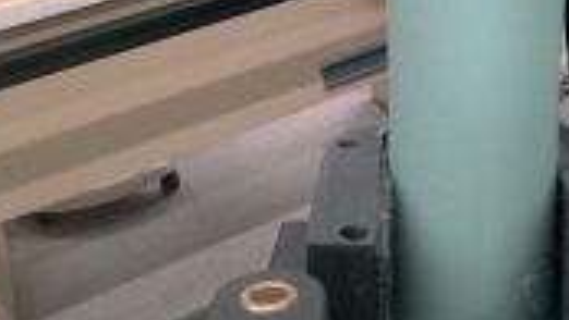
<question>How much distance separates the camera from the spot at pixel (462, 292), in centimeters?</question>
<answer>~8.9 cm.</answer>
<question>Estimate how far the spot at pixel (537, 37) lies from the spot at pixel (152, 4) in the physical scene. (Unit: centimeters)</question>
<answer>~126.1 cm.</answer>
<question>What distance separates the spot at pixel (230, 269) from the camera, in centimeters?</question>
<answer>~160.7 cm.</answer>
<question>Give an estimate of the distance between the spot at pixel (361, 285) and the spot at pixel (17, 240). (Unit: centimeters)</question>
<answer>~196.2 cm.</answer>
<question>How much distance separates the camera from the spot at pixel (361, 285), in centimeters?</question>
<answer>~7.7 cm.</answer>
<question>Which of the spot at pixel (152, 4) and the spot at pixel (537, 37) is at the greater distance from the camera?</question>
<answer>The spot at pixel (152, 4).</answer>
